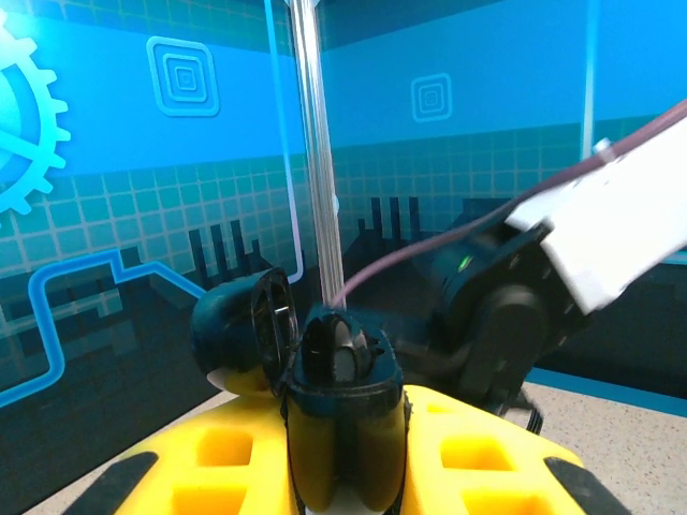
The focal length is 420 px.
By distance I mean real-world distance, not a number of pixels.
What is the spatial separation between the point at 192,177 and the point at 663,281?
2.409ft

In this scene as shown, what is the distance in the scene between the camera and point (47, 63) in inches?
20.43

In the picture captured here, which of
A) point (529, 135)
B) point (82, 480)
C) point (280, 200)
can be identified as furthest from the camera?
point (280, 200)

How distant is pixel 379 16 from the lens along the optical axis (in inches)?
29.54

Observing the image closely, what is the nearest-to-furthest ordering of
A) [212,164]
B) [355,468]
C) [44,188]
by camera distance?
[355,468]
[44,188]
[212,164]

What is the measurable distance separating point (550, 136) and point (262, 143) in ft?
1.635

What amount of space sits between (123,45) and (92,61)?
54 mm

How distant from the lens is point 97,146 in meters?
0.569

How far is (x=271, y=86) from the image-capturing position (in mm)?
801

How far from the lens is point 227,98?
0.727 metres

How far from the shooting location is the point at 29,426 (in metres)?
0.521

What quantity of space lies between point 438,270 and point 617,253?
93 millimetres

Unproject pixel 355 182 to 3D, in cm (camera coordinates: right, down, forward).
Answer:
(2.6, -15.4, 87.1)

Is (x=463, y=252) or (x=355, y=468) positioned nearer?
(x=355, y=468)

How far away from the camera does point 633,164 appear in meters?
0.206

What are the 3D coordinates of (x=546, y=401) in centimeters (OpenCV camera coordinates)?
(30.8, 22.0, 62.8)

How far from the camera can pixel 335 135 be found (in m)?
0.873

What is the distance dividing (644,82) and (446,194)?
0.324 m

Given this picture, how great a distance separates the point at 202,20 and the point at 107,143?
27.0cm

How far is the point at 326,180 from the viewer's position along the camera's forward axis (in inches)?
35.13

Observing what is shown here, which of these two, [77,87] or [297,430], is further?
[77,87]

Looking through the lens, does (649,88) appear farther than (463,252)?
Yes

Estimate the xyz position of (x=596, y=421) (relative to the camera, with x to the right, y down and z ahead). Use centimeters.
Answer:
(35.1, 22.8, 57.4)
